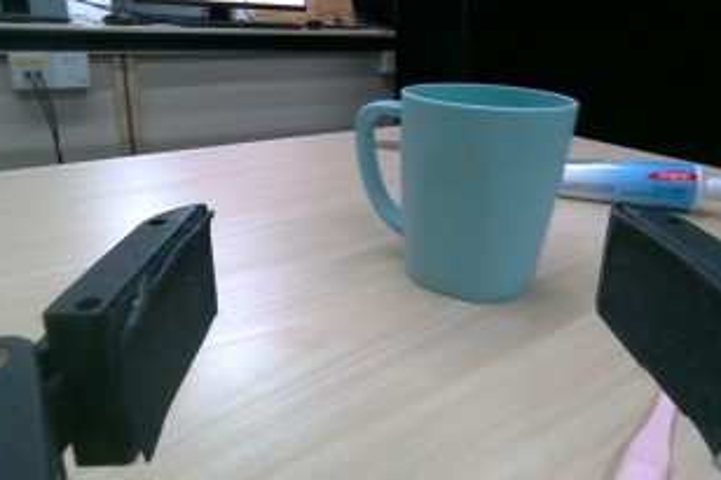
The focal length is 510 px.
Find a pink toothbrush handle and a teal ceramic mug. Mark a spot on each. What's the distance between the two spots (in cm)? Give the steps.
Pink toothbrush handle: at (651, 439), depth ≈ 17.7 cm
Teal ceramic mug: at (488, 134), depth ≈ 22.3 cm
Difference across the image ≈ 12.2 cm
Depth difference = 22.3 − 17.7 = 4.6 cm
Total distance = √(difference across the image² + depth difference²) = √(12.2² + 4.6²) = 13.0 cm
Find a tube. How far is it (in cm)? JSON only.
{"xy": [665, 183], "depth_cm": 38.6}
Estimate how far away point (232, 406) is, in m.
0.185
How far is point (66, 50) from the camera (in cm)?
110.2
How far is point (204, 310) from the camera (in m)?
0.096
